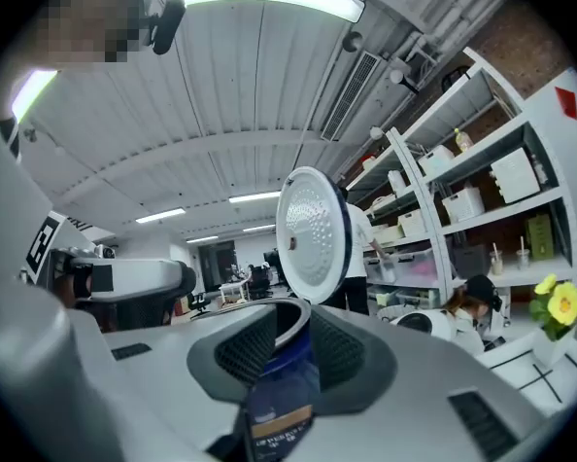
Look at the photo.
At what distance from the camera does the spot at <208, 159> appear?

I'd say 2097 mm.

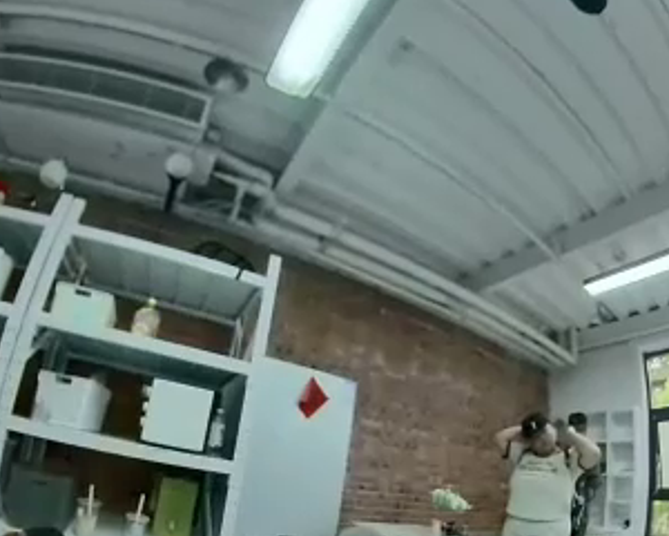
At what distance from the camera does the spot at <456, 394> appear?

I'd say 2871 mm.

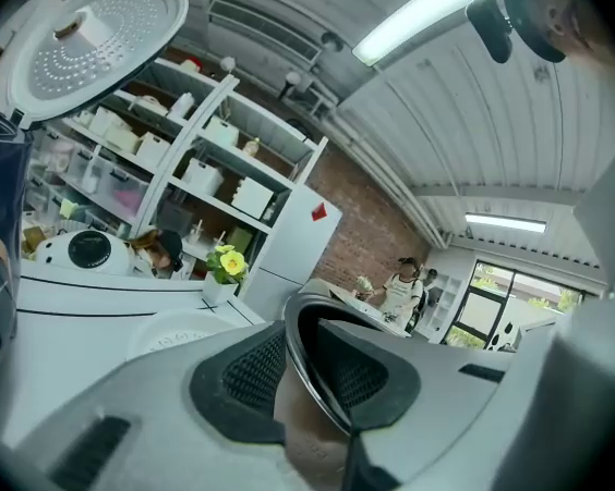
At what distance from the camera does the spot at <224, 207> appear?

I'd say 1141 mm.

